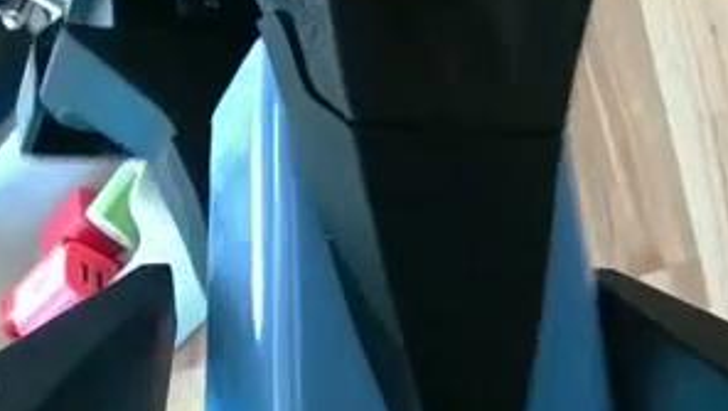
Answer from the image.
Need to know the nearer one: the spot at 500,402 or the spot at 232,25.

The spot at 500,402

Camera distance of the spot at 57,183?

~464 mm

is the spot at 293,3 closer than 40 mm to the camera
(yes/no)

No

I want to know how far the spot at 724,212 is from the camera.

~234 mm

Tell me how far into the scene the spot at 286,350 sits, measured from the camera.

~85 mm

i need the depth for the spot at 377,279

~80 mm

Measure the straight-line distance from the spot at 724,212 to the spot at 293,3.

~188 mm

